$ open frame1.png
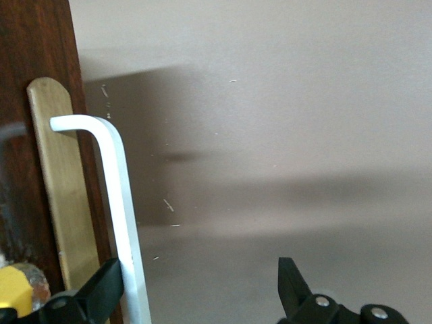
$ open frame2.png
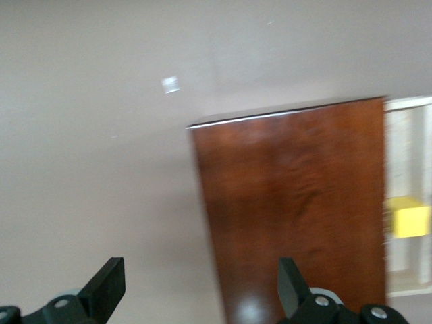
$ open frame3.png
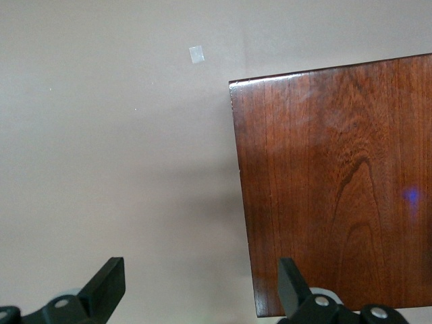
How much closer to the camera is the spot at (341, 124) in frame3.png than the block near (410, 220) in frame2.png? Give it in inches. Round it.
8 in.

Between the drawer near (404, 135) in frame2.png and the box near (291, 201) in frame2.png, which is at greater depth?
The drawer.

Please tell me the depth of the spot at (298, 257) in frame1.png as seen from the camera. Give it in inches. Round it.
11 in.

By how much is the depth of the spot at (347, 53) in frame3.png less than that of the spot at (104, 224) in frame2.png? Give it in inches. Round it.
5 in.

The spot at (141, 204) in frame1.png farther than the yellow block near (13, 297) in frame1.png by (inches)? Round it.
7 in.

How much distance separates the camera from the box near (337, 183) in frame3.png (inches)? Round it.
13 in.

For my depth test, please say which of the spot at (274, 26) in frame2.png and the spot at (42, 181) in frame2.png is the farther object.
The spot at (42, 181) in frame2.png.

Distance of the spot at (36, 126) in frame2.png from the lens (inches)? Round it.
23 in.

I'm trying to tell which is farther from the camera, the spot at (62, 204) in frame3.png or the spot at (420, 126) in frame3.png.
The spot at (62, 204) in frame3.png.

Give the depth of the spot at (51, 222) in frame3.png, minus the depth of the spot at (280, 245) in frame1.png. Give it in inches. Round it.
13 in.

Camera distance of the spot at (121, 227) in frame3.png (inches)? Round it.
24 in.

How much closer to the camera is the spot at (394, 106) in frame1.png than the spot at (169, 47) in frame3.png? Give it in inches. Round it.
10 in.

